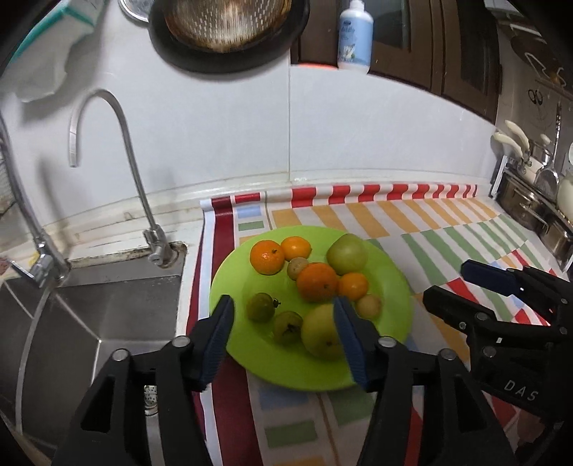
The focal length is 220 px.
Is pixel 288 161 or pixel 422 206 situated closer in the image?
pixel 288 161

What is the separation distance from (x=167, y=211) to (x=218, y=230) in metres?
0.11

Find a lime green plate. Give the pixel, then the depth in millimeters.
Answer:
(392,283), 234 millimeters

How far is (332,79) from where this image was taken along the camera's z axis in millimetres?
273

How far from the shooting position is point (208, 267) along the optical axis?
0.28m

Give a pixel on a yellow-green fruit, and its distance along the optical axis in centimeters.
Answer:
(318, 336), 16.1 centimeters

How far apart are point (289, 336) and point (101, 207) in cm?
41.0

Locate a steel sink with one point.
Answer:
(89,315)

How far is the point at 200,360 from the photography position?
0.07 metres

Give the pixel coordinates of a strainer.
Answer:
[222,25]

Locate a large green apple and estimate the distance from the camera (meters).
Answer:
(346, 252), 0.234 meters

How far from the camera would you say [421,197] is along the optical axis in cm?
43.3

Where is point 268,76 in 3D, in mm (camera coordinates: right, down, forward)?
(-23, -247, 257)

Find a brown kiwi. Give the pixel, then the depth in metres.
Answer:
(367, 305), 0.202 metres

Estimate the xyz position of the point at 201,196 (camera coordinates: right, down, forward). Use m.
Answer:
(-0.139, -0.079, 0.346)

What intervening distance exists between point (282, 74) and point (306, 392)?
15.49 inches

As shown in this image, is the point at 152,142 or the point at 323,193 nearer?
the point at 152,142

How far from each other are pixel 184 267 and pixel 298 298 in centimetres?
16.3

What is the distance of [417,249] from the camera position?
0.991 feet

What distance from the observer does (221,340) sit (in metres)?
0.09

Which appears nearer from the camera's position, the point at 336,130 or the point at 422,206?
the point at 336,130

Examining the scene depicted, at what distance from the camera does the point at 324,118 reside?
12.47 inches

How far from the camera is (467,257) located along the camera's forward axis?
283 mm
